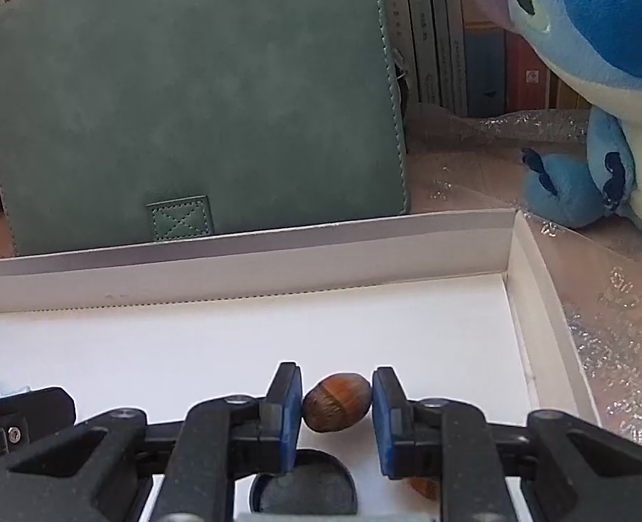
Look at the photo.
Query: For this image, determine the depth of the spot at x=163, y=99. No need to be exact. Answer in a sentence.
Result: It's 22 centimetres away.
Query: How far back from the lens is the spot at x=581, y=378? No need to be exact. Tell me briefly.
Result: 13 centimetres, roughly.
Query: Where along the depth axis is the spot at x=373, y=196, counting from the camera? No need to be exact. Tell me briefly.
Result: Somewhere near 23 centimetres.
